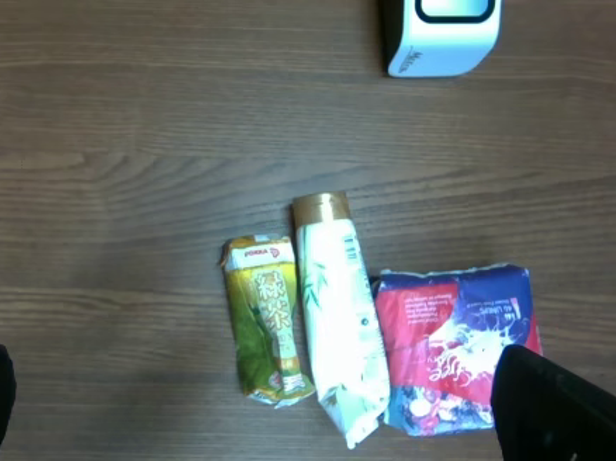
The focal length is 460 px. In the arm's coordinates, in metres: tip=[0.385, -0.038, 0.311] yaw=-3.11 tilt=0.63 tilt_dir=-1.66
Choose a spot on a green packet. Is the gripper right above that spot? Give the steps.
Green packet: at (260, 262)
Spot straight below the gripper: (211, 307)
Gap right in the image ≈ 0.038 m
Gap up in the image ≈ 0.038 m
Image right, in the arm's axes = (cos(yaw), sin(yaw)) = (cos(-3.11), sin(-3.11)) = (-1.000, -0.032)
Image up, in the arm's axes = (-sin(yaw), cos(yaw)) = (0.032, -1.000)
Move = gap right · image right + gap up · image up = 0.038 · (-1.000, -0.032) + 0.038 · (0.032, -1.000) = (-0.037, -0.039) m
Target = tip + move = (0.385, -0.038) + (-0.037, -0.039) = (0.348, -0.077) m
Distance to move = √((-0.037)² + (-0.039)²) = 0.054 m
Lined up (within 0.02 m)? 0.054 ≥ 0.02, so no
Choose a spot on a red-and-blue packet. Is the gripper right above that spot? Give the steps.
Red-and-blue packet: at (454, 314)
Spot straight below the gripper: (211, 307)
Gap right in the image ≈ 0.191 m
Gap up in the image ≈ -0.002 m
Image right, in the arm's axes = (cos(yaw), sin(yaw)) = (cos(-3.11), sin(-3.11)) = (-1.000, -0.032)
Image up, in the arm's axes = (-sin(yaw), cos(yaw)) = (0.032, -1.000)
Move = gap right · image right + gap up · image up = 0.191 · (-1.000, -0.032) + (-0.002) · (0.032, -1.000) = (-0.191, -0.004) m
Target = tip + move = (0.385, -0.038) + (-0.191, -0.004) = (0.194, -0.042) m
Distance to move = √((-0.191)² + (-0.004)²) = 0.191 m
Lined up (within 0.02 m)? 0.191 ≥ 0.02, so no
